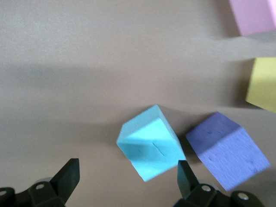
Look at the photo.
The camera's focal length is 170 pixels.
Operator: How wide is the loose purple block near (x=228, y=157), for grasping purposes?
1: 0.7cm
2: 2.9cm
3: 1.4cm
4: 5.8cm
Robot: 4
Operator: Report the depth value at the loose purple block near (x=228, y=157).
1: 18.7cm
2: 12.0cm
Robot: 1
Operator: Looking at this photo, what's the depth of the tilted light blue block near (x=151, y=148)?
1: 18.4cm
2: 5.7cm
3: 10.2cm
Robot: 1
